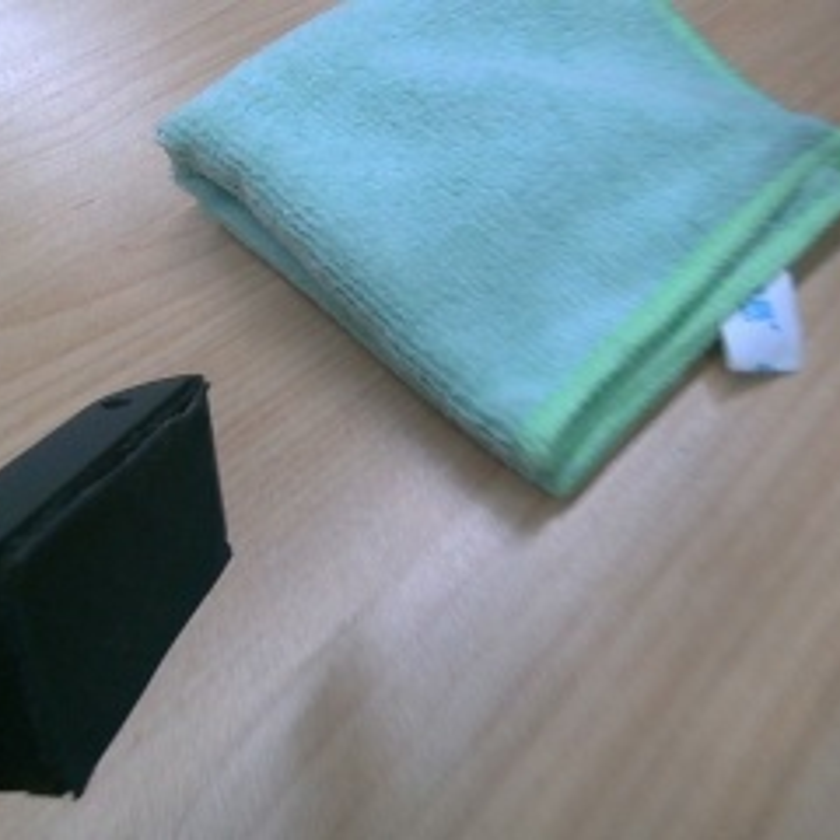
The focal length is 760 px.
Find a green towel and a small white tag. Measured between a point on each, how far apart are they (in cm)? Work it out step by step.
Green towel: pixel (505, 166), depth ≈ 16.3 cm
Small white tag: pixel (761, 327), depth ≈ 16.4 cm
Gap in the image plane ≈ 6.5 cm
Depth gap = 16.4 − 16.3 = 0.1 cm
Straight-line distance = √(gap in the image plane² + depth gap²) = √(6.5² + 0.1²) = 6.5 cm
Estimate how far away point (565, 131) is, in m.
0.168
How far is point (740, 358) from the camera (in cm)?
16.1
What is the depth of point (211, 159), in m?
0.161
